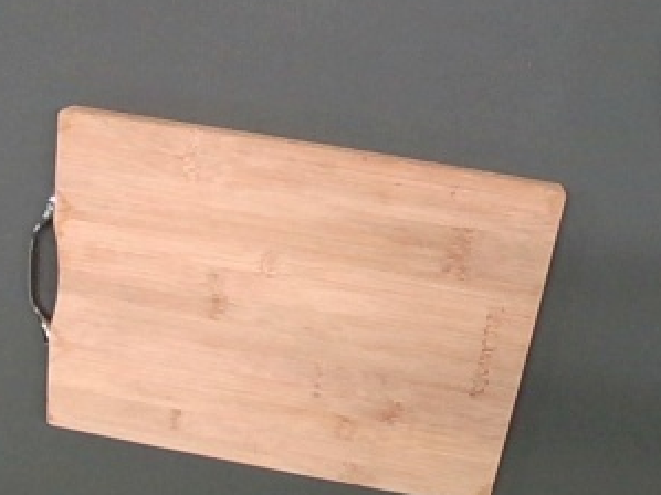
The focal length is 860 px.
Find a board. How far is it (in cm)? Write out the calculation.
Location: (297, 301)
Endpoints: (57, 269), (528, 347)
Size in pixels = √((528 - 57)² + (347 - 269)²) = 477 px
True size ≈ 32.6 cm
Depth = focal length · true size / size in pixels = 860 · 32.6 / 477 = 58.8 cm
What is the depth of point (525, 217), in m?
0.543
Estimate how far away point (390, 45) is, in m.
0.533
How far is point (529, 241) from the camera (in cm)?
54.7
